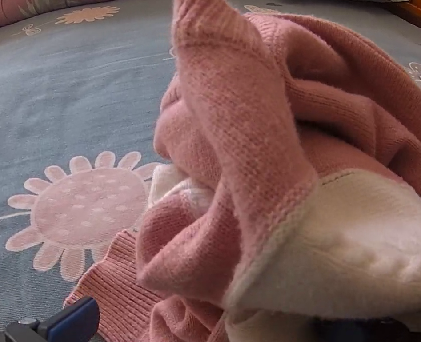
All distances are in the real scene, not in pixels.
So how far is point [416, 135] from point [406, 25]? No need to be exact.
Somewhere around 85 cm.
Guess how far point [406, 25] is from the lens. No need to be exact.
It's 76 cm away.
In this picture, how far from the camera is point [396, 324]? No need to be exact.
8 cm or so.
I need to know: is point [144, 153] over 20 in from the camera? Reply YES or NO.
NO
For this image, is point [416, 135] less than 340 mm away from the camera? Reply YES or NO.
YES
